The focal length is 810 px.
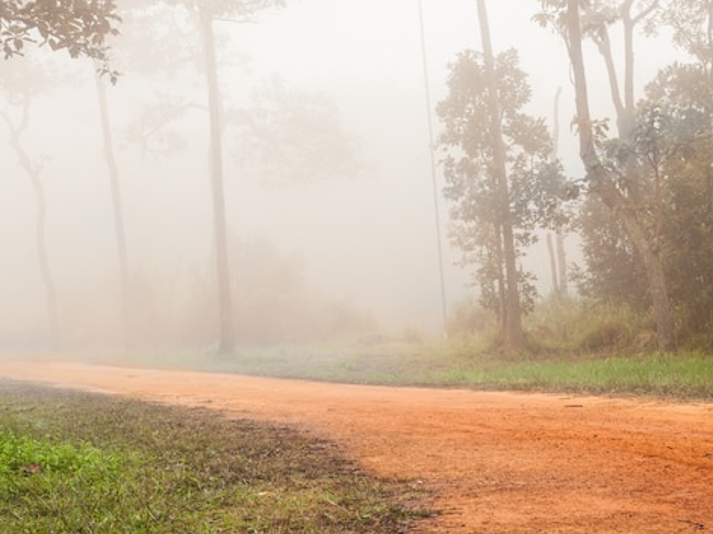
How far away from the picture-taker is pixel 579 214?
21.9 m

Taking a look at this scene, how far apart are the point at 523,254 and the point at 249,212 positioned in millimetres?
59348

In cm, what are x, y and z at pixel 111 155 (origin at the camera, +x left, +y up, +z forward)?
(1241, 566, 4092)

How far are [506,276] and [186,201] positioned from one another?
61.0 m

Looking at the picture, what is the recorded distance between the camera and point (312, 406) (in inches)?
435

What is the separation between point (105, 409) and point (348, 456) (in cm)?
553

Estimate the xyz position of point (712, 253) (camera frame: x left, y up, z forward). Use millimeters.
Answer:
(-7411, 281, 16845)

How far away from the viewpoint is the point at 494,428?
809 centimetres

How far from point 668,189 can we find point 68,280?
186 feet

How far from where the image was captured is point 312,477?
6.17 metres

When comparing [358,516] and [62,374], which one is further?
[62,374]

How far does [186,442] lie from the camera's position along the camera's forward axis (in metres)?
7.87

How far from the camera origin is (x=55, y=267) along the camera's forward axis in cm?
7101

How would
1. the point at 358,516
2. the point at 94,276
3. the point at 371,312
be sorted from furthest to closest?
1. the point at 94,276
2. the point at 371,312
3. the point at 358,516

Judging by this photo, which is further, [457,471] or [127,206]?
[127,206]

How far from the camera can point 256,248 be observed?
130 feet

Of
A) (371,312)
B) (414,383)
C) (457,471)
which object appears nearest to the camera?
(457,471)

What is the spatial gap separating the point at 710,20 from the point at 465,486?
2668cm

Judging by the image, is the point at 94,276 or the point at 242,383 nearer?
the point at 242,383

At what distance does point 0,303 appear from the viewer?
64493 mm

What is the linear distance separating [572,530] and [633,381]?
8465 millimetres

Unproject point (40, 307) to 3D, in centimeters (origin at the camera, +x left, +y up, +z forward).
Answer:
(2124, -275, 5405)

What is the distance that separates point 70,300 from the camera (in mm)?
47419
